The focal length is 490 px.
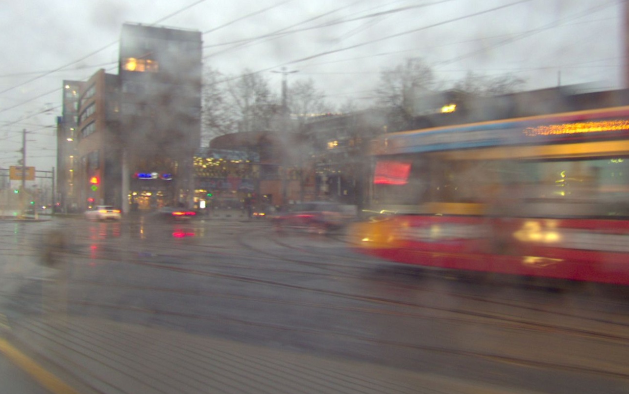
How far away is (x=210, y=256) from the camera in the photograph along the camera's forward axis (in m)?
13.6

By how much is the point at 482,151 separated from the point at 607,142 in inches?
123

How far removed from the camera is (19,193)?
5127 centimetres

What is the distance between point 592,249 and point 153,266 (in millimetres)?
8667

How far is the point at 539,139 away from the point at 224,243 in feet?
40.8

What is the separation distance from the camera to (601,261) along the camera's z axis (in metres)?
8.18

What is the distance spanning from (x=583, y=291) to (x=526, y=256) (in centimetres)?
96

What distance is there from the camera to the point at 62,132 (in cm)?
2382

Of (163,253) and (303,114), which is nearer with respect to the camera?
(163,253)

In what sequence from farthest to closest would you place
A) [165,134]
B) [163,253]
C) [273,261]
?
[165,134], [163,253], [273,261]

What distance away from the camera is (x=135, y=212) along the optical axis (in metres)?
74.5

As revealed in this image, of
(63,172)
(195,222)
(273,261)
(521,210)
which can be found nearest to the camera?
(521,210)

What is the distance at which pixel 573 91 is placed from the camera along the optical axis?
8.66m

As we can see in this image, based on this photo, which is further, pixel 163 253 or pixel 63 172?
pixel 63 172

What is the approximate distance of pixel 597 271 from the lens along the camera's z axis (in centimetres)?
823

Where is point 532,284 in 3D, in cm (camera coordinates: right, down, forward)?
(372, 147, 894)

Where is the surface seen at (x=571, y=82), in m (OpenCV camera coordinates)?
(4.38, -1.91, 8.91)

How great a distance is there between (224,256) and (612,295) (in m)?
8.95

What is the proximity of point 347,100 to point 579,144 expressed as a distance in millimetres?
73525

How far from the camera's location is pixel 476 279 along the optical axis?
9445 mm

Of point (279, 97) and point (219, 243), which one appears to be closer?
point (219, 243)

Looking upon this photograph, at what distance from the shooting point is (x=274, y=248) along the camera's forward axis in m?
16.9

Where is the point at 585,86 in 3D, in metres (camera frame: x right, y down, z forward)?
(4.40, -1.77, 8.53)
